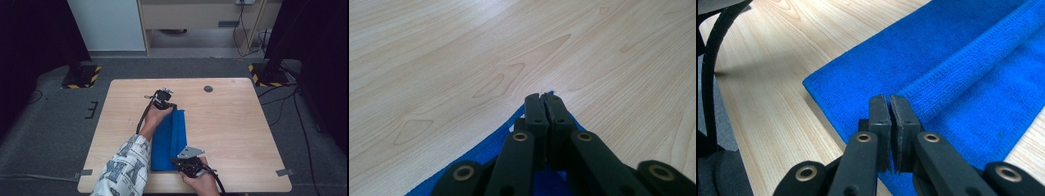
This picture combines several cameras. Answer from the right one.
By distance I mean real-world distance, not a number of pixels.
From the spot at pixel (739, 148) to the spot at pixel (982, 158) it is 18.9 centimeters.
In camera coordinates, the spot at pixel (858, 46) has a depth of 19.8 centimeters.
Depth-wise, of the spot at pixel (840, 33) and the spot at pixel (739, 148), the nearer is the spot at pixel (739, 148).
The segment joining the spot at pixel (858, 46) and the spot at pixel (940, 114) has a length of 11.4 centimeters.
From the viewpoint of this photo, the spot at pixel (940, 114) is 13.8 centimeters away.
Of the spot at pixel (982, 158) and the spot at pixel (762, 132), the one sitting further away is the spot at pixel (762, 132).
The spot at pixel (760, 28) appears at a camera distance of 26.0 centimeters.
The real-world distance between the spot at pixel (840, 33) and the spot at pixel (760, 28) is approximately 12.8 centimeters.
